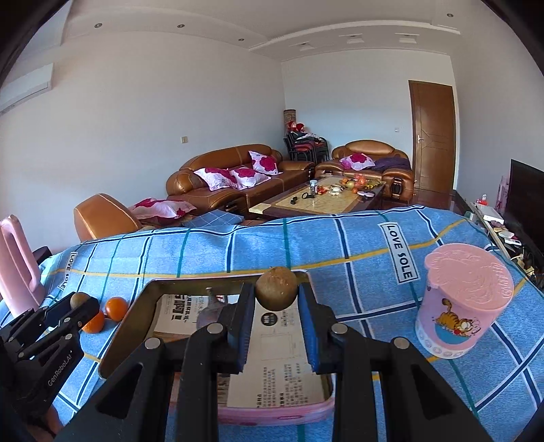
[request] After turning the printed photo 180 degrees, which side of the orange @ 116,306 is the small brown fruit @ 276,287 on, right or left?
[reply] Left.
[request] In the camera view, does sliding the small brown fruit @ 276,287 away from the orange @ 116,306 mean moving it left or right?
[reply] Right.
[request] Suppose you skip the small brown fruit @ 276,287 except when it is farther from the camera than the orange @ 116,306. Do you skip the small brown fruit @ 276,287?
[reply] Yes.
[request] If a point cloud filter discards everything nearer than a cutoff distance, which of the small brown fruit @ 276,287 or the orange @ 116,306 could survive while the other is cut?
[reply] The orange.
